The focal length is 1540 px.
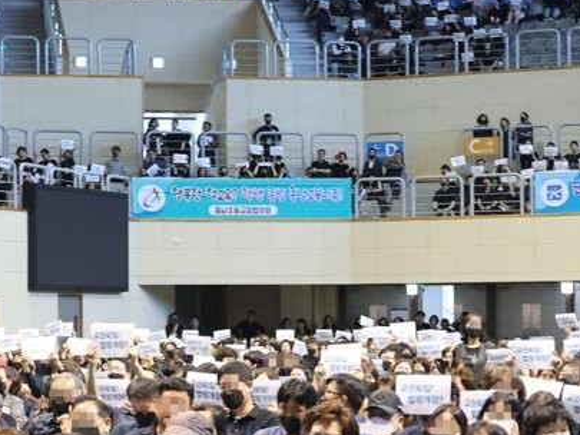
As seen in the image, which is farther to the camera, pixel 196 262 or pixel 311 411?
pixel 196 262

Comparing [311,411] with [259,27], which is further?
[259,27]

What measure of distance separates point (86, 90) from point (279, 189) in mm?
5789

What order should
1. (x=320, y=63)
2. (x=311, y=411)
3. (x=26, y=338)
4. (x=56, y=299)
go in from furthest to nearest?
(x=320, y=63) > (x=56, y=299) > (x=26, y=338) > (x=311, y=411)

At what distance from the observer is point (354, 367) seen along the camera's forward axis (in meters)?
15.5

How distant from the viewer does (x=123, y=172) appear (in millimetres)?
32991

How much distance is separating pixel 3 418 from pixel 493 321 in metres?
25.5

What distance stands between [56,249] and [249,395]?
19.3 m

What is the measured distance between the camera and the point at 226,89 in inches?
1413

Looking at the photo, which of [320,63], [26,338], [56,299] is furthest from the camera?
[320,63]

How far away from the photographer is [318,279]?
1326 inches

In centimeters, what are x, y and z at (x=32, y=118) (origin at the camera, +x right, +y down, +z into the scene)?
(-594, -230, 3511)

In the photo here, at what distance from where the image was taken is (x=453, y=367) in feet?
50.1

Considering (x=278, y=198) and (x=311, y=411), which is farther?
(x=278, y=198)

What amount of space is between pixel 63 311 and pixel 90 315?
2.25ft

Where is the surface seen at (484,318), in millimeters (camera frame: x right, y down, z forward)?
(4432, 2308, 35501)

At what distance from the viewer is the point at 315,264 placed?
1325 inches

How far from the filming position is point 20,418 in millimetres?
11988

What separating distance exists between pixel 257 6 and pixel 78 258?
381 inches

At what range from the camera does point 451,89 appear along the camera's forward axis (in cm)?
3612

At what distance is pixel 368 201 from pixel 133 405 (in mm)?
23598

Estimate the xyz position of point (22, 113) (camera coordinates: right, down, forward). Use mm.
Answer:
(-6161, -2394, 35068)

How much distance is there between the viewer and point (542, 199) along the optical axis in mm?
31894
